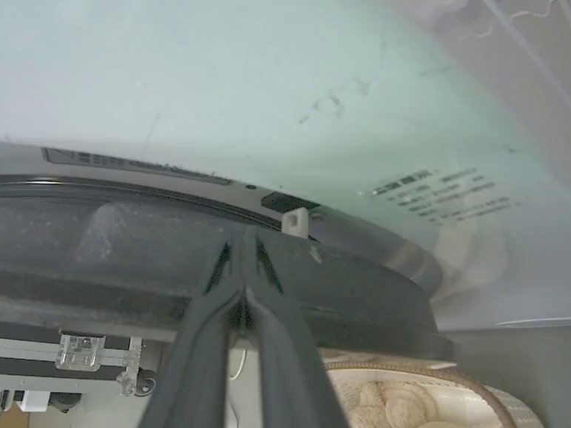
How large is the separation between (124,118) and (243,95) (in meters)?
0.032

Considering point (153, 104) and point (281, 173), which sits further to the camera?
point (281, 173)

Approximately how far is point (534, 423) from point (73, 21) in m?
0.561

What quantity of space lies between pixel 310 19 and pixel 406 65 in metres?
0.022

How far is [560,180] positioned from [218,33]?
112 millimetres

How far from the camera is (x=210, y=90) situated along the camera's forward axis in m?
0.080

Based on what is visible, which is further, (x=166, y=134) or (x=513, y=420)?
(x=513, y=420)

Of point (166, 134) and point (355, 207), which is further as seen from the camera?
point (355, 207)

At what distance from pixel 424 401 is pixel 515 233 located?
48.0cm

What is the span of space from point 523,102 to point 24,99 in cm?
12.4

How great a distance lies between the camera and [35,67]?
0.072 meters

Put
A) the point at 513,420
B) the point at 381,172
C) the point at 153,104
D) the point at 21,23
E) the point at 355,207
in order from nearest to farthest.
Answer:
the point at 21,23
the point at 153,104
the point at 381,172
the point at 355,207
the point at 513,420

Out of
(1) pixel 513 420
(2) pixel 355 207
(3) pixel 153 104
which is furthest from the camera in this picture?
(1) pixel 513 420

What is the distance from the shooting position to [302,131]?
0.094m

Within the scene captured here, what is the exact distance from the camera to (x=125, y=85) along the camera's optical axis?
0.253ft

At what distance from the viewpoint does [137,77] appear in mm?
75

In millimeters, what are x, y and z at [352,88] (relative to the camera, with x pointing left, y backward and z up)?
(-14, -80, 27)

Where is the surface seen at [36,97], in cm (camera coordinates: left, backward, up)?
(5.9, -8.0, 2.8)

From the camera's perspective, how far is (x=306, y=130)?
9.4 cm

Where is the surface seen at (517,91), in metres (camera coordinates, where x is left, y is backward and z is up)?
(-0.057, -0.098, 0.031)

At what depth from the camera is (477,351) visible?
554 mm

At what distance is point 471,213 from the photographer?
0.140 m

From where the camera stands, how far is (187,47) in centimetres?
6.9
